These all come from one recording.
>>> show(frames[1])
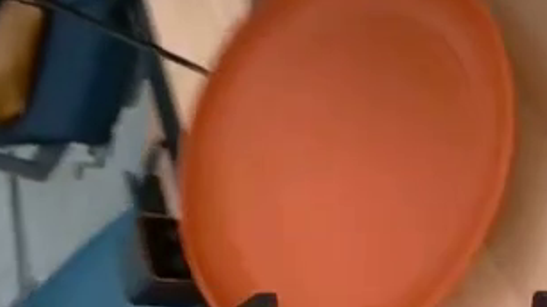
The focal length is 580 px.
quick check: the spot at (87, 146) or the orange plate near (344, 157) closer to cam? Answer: orange plate near (344, 157)
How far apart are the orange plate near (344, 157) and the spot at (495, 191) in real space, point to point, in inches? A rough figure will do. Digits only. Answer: 4
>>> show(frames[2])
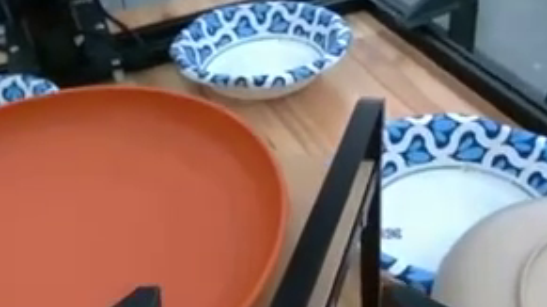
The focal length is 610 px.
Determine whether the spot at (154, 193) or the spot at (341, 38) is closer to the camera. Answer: spot at (154, 193)
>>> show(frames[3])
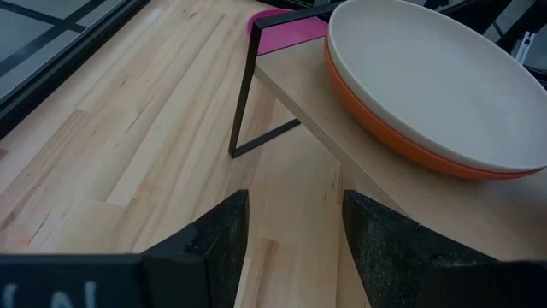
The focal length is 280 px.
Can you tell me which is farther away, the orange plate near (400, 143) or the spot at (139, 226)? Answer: spot at (139, 226)
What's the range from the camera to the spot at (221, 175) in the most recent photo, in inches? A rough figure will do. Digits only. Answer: 13
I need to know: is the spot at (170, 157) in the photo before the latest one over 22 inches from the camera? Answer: no
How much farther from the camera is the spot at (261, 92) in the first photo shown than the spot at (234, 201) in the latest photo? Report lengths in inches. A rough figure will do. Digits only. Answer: 10
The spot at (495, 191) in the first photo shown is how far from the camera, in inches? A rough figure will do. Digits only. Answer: 8
